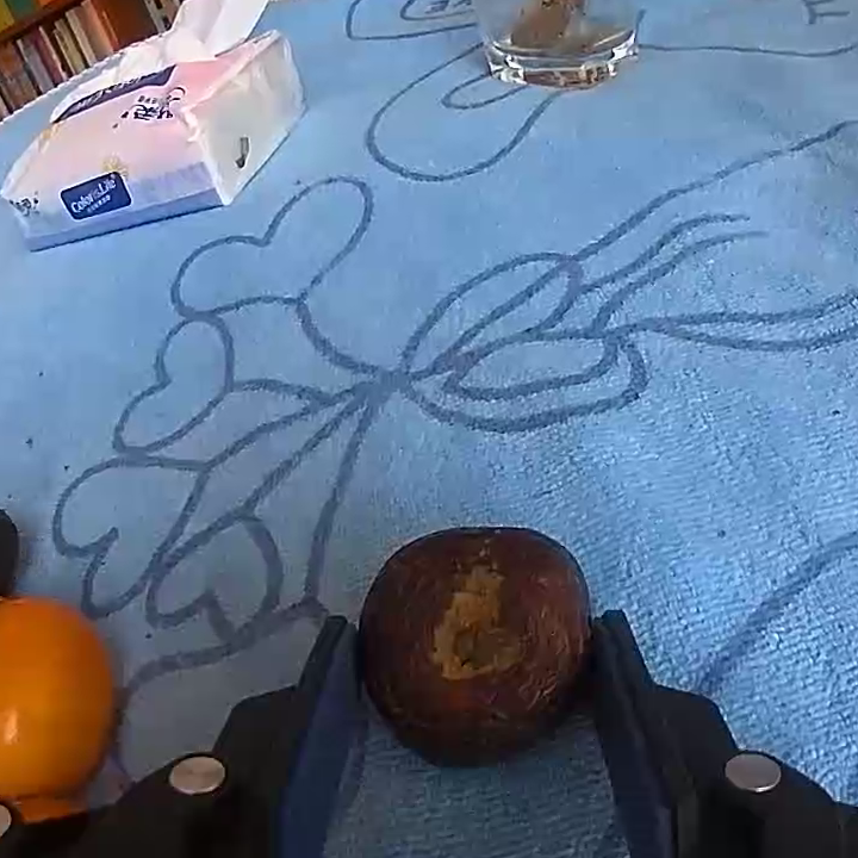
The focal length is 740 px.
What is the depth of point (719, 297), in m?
0.17
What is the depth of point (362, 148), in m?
0.27
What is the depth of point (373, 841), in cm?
11.2
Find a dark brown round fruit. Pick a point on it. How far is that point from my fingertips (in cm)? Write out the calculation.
Where the fingertips would meet: at (479, 647), depth: about 12.9 cm
Dark brown round fruit: at (476, 621), depth: about 11.1 cm
Forward = object depth - fingertip depth = 11.1 - 12.9 = -1.8 cm
Right of the fingertips: about -0.1 cm
Down from the fingertips: about -0.9 cm
Total distance = sqrt(forward^2 + right^2 + down^2) = sqrt((-1.8)^2 + (-0.1)^2 + (-0.9)^2) = 2.0 cm
